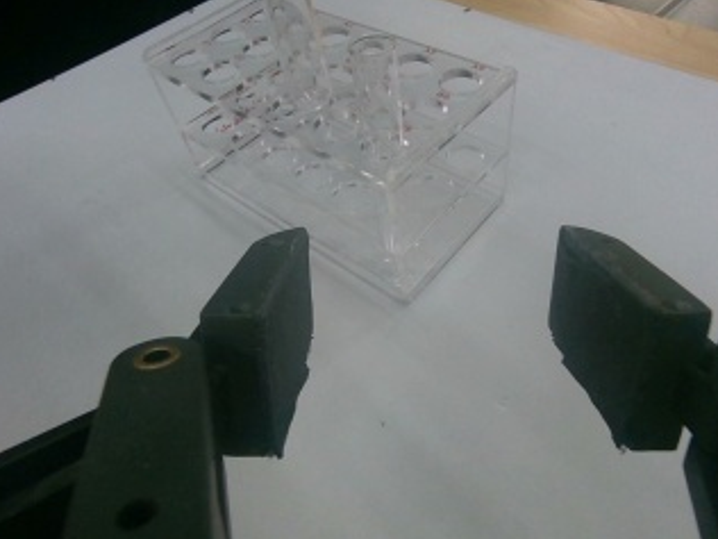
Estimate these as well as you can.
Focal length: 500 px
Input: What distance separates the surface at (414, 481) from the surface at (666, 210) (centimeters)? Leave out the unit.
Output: 17.6
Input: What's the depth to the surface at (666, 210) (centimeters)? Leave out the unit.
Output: 22.9
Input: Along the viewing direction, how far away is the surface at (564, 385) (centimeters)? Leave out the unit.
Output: 18.5
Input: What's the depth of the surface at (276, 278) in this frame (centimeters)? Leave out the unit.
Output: 8.5
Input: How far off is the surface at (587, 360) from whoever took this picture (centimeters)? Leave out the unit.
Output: 8.7
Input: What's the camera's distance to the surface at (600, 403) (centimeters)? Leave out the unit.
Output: 8.3
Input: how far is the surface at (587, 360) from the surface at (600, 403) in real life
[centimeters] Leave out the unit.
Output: 0.8
